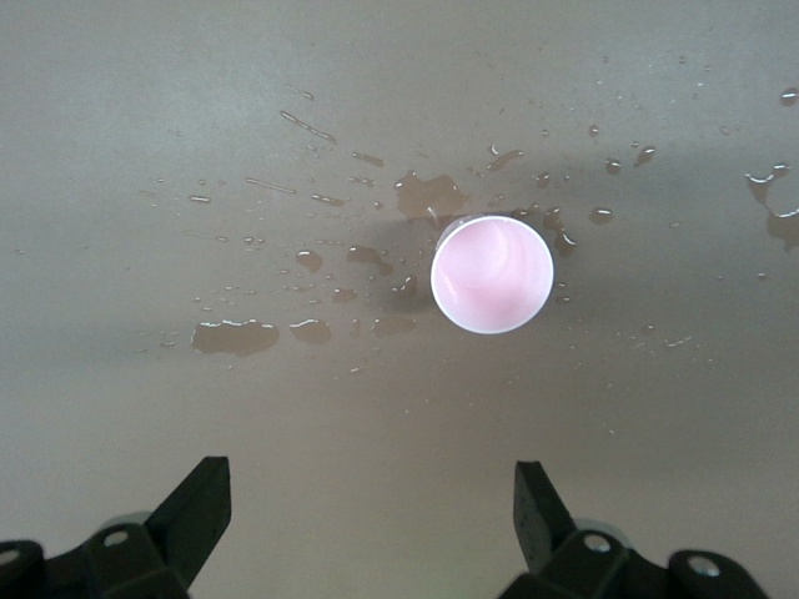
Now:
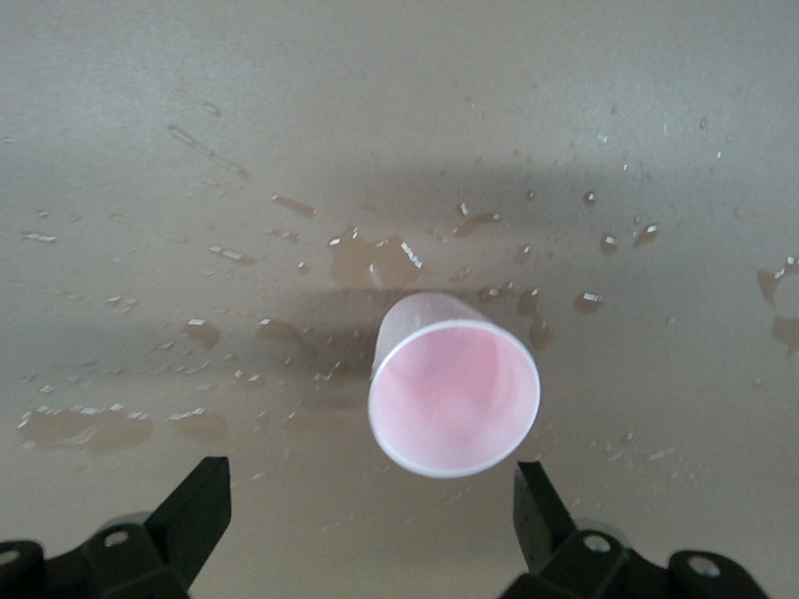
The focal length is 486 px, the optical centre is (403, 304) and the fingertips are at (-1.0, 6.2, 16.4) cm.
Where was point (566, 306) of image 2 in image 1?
[583, 219]
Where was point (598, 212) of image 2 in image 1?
[602, 141]
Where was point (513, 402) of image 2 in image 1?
[537, 280]
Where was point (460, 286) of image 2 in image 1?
[496, 209]
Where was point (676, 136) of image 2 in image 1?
[660, 73]
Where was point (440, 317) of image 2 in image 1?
[476, 219]
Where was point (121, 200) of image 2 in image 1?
[251, 167]
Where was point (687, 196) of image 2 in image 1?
[676, 120]
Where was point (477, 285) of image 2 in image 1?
[510, 207]
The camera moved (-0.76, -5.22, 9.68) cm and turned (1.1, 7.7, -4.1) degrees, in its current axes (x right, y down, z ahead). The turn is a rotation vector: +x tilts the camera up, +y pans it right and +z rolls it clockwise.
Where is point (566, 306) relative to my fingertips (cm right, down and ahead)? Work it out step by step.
In image 1: (583, 219)
Lens distortion: small
Without the rotation = (583, 219) rotated by (-1.1, -7.7, 4.1) degrees = (516, 242)
Disparity in y = 242 - 306 = -64 px
Pixels from centre = 242 - 304 = -62 px
Depth = (focal length * move down - pixels from centre * move ahead) / disparity = (486 * (-5.22) - (-62) * 9.68) / (-64) = (-2536.92 - (-600.16)) / (-64) = -1936.76 / (-64) = 30.3 cm
Right of the camera = (x - centre x) * depth / focal length = (566 - 403) * 30.3 / 486 = 10.2 cm
Down from the camera = (y - centre y) * depth / focal length = (306 - 304) * 30.3 / 486 = 0.1 cm
Offset = (right, down, depth) - fingertips = (10.2, 0.1, 30.3) - (-1.0, 6.2, 16.4) = (11.2, -6.1, 13.9) cm
Between the fingers? no
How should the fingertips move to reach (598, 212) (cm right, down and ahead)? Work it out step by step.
In image 1: (602, 141)
Lens distortion: small
Without the rotation = (602, 141) rotated by (-1.1, -7.7, 4.1) degrees = (538, 170)
Disparity in x = 538 - 598 = -60 px
Pixels from centre = 538 - 403 = 135 px
Depth = (focal length * move right - pixels from centre * move ahead) / disparity = (486 * (-0.76) - 135 * 9.68) / (-60) = (-369.36 - 1306.8) / (-60) = -1676.16 / (-60) = 27.9 cm
Right of the camera = (x - centre x) * depth / focal length = (598 - 403) * 27.9 / 486 = 11.2 cm
Down from the camera = (y - centre y) * depth / focal length = (212 - 304) * 27.9 / 486 = -5.3 cm
Offset = (right, down, depth) - fingertips = (11.2, -5.3, 27.9) - (-1.0, 6.2, 16.4) = (12.2, -11.5, 11.5) cm
Between the fingers? no
